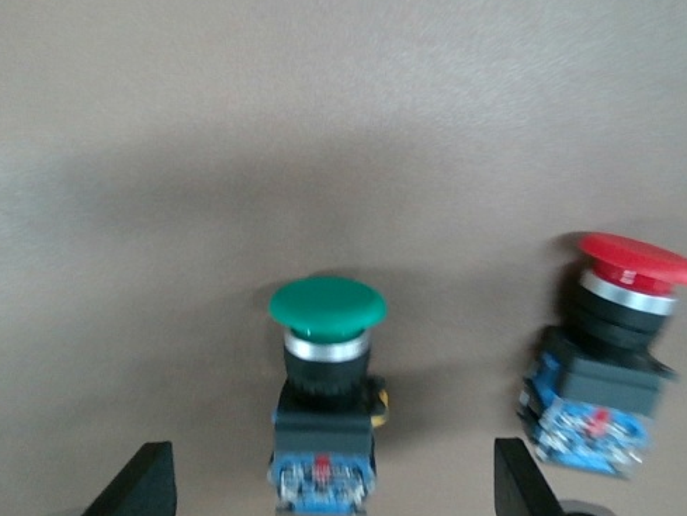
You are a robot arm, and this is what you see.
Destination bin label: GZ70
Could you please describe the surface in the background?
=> A plain, greyish-beige surface
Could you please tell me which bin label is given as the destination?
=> The destination bin label is GZ70.
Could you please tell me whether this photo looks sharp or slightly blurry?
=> The photo looks slightly blurry.
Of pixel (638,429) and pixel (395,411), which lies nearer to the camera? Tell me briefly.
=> Pixel (638,429) is in front.
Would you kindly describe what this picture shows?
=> The picture shows a green-capped push button and a red-capped push button on a plain greyish-beige surface, with two dark gripper fingers at the bottom edge.
